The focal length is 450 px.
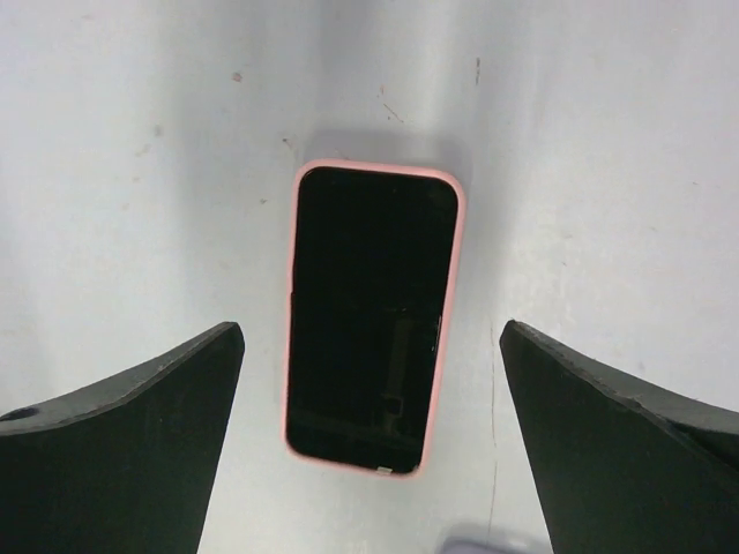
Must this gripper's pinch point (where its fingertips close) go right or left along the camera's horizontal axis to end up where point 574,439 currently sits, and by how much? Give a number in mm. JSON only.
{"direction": "right", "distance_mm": 44}

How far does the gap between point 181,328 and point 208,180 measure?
7.9 cm

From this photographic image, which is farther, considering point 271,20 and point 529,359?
point 271,20

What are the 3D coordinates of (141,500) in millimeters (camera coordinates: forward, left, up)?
(86, 45, -42)

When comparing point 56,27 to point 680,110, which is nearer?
point 680,110

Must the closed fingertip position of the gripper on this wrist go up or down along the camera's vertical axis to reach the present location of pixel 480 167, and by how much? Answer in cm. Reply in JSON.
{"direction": "up", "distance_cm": 6.5}

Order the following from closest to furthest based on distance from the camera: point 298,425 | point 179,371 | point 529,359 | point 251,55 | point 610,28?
point 179,371, point 529,359, point 610,28, point 251,55, point 298,425

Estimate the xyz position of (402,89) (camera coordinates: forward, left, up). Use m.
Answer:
(0.192, -0.012, 0.082)

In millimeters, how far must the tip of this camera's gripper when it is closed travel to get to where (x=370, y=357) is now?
65

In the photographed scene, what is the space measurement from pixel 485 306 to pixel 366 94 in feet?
0.357

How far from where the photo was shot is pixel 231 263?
8.76 inches

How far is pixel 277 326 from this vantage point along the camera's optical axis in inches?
8.93

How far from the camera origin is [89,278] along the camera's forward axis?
0.236m

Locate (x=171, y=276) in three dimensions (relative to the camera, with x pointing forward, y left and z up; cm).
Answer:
(22.9, 10.4, 0.2)

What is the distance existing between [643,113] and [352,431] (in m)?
0.190

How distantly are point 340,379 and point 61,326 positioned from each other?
0.525 feet

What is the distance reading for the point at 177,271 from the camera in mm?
228

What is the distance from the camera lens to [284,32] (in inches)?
7.62

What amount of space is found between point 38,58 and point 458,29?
0.196 m

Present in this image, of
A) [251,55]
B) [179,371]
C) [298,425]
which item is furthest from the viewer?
[298,425]

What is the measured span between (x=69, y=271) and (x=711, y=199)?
12.11 inches

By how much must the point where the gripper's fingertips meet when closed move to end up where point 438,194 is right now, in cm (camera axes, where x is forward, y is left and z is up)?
(4.1, -2.8, 5.3)

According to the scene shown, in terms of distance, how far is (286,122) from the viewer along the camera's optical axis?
203mm

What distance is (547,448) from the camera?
0.112 metres

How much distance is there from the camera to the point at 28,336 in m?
0.251

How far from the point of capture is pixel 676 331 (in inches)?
7.88

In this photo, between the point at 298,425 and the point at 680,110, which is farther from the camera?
the point at 298,425
